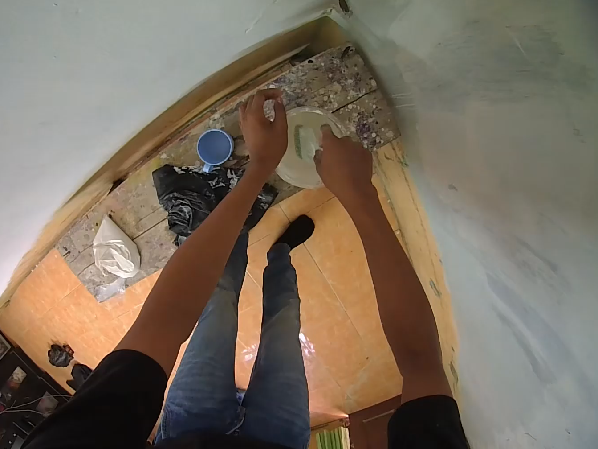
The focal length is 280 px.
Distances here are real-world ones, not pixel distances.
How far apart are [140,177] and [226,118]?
0.27 metres

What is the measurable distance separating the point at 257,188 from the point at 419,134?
1.291 ft

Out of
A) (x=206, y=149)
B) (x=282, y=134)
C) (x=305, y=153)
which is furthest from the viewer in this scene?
(x=206, y=149)

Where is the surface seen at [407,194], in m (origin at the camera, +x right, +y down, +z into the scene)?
(0.377, -0.102, 0.890)

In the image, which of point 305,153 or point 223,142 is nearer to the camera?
point 305,153

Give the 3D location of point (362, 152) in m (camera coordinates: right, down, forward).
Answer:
(0.099, -0.109, 0.399)

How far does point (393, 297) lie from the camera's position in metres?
0.35

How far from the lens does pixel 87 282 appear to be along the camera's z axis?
69.5cm

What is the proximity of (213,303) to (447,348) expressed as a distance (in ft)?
4.02

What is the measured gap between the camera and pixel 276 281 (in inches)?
37.91

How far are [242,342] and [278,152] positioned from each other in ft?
4.15

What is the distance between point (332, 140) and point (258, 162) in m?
0.12

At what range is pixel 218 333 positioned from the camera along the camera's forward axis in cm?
63.0

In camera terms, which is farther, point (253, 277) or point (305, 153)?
point (253, 277)

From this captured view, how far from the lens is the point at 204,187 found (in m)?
0.58

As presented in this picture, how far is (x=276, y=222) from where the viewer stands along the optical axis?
3.807 ft

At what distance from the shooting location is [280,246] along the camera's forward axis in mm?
1139

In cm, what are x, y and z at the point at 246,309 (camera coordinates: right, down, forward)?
(-26.0, 43.6, 134.3)

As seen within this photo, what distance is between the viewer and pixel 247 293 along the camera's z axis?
132.4 centimetres

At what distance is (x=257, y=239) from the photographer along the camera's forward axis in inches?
47.12

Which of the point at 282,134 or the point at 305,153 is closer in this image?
the point at 282,134

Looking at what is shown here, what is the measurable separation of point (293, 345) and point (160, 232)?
0.47 meters

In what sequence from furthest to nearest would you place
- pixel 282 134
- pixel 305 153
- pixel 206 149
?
pixel 206 149
pixel 305 153
pixel 282 134
